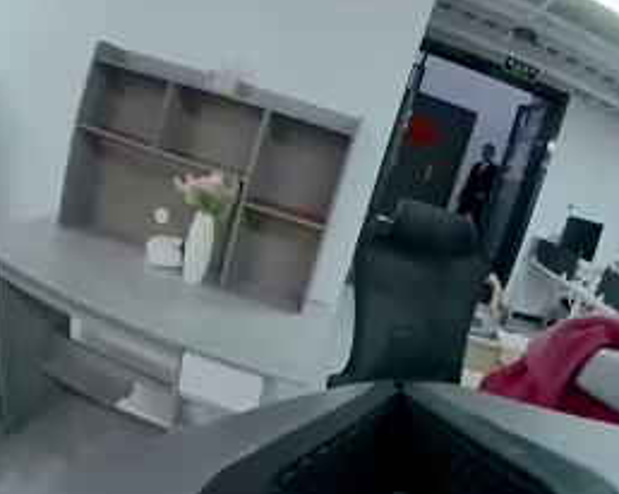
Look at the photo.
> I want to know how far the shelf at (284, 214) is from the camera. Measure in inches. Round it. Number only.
42
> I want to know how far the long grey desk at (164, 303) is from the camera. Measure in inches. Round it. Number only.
38
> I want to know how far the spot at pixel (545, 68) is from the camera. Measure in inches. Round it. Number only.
113
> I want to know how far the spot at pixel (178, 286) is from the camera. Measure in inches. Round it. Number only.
43
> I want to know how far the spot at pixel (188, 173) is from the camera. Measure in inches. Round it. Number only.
47
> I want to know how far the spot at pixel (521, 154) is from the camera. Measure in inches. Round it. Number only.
138
